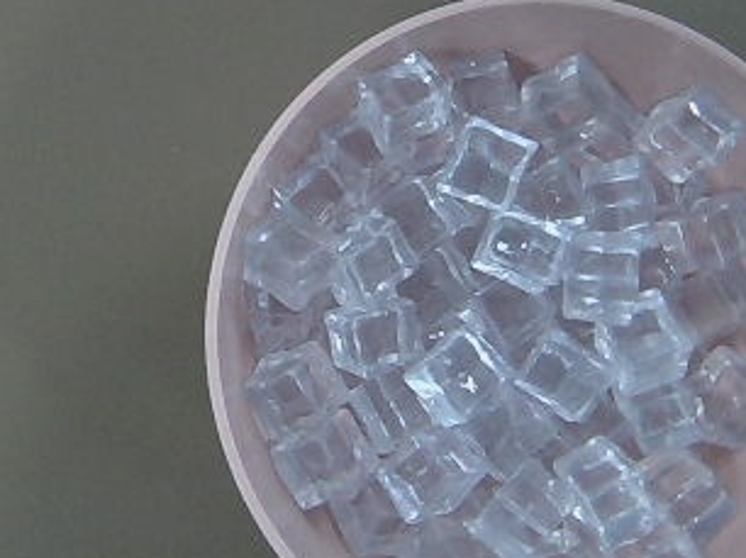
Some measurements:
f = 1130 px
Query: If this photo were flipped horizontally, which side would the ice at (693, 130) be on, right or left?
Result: left
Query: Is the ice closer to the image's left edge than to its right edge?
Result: no
